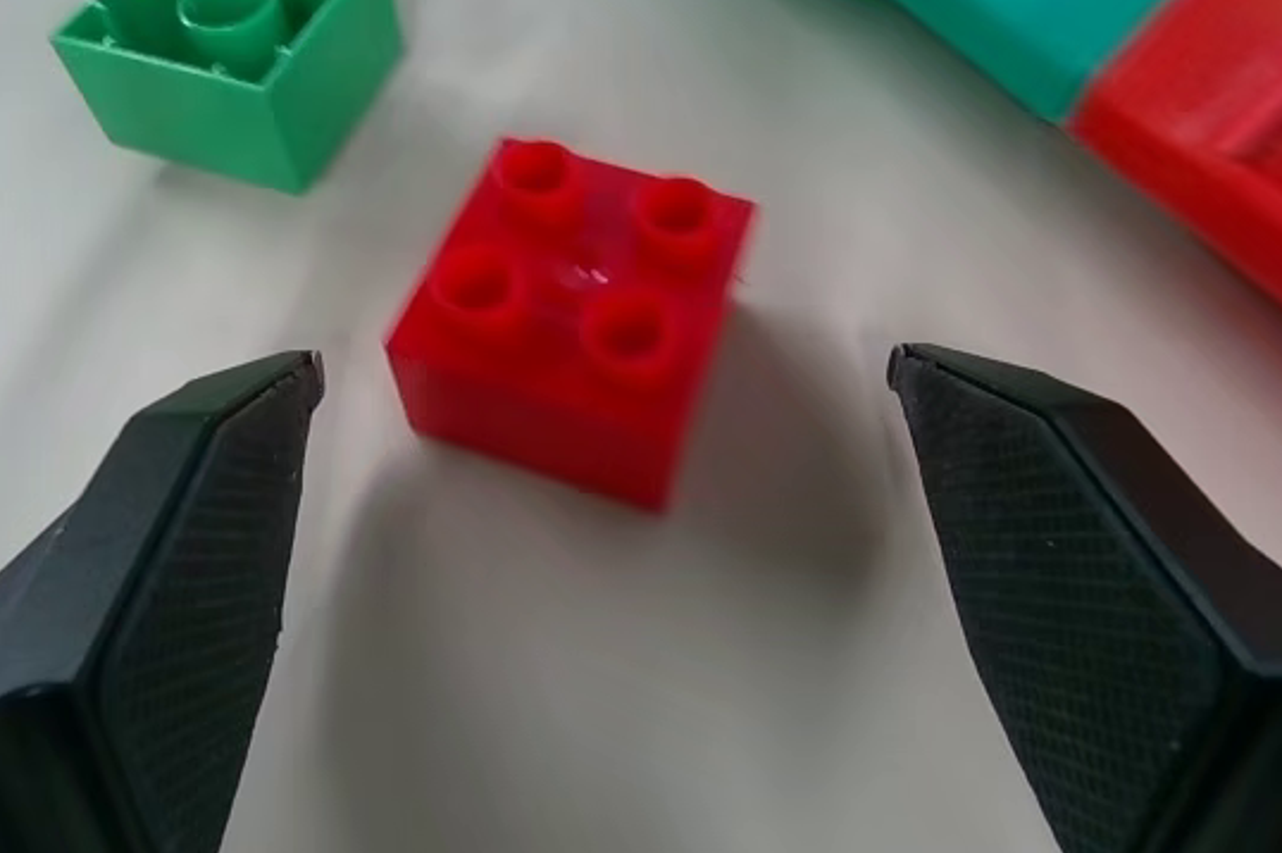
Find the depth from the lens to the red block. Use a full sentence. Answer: The image puts the red block at a depth of 96 mm.
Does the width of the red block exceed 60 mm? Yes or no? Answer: no
